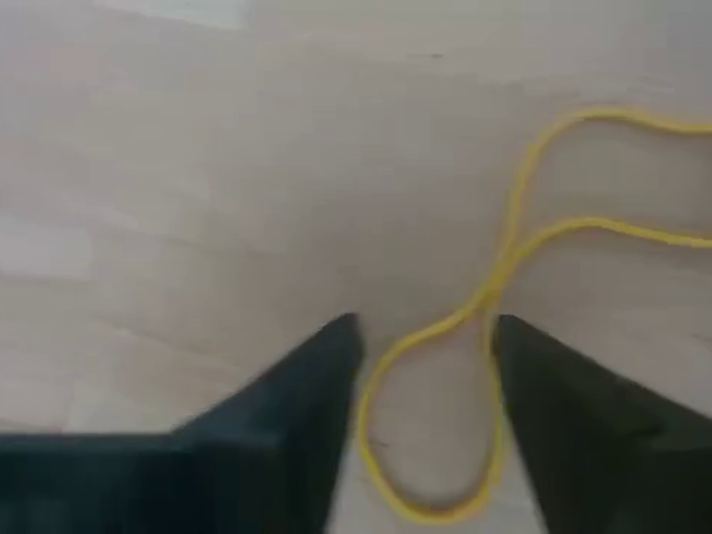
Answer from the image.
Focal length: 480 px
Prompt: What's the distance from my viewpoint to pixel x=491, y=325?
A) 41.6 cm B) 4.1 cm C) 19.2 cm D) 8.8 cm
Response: D

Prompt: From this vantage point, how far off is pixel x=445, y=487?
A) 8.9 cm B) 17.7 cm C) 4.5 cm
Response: A

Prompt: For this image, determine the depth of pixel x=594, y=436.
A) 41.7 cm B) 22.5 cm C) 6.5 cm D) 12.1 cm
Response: C

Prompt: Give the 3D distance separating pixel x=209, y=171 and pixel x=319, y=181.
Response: 1.9 cm

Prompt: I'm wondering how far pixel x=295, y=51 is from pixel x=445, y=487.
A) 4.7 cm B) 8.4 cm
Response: B

